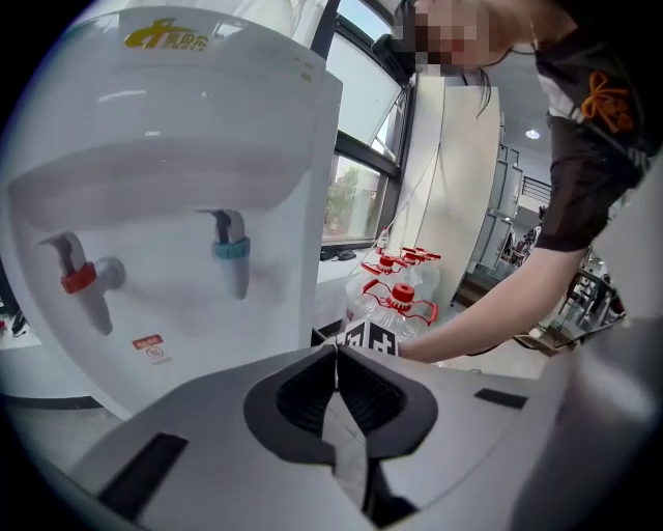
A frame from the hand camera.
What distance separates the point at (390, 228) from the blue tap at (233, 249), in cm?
138.1cm.
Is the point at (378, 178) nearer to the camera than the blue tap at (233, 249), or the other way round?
The blue tap at (233, 249).
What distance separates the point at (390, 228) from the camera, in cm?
132.3cm.
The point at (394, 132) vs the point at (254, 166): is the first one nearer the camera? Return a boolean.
False
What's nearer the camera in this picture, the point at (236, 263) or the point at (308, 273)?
The point at (236, 263).
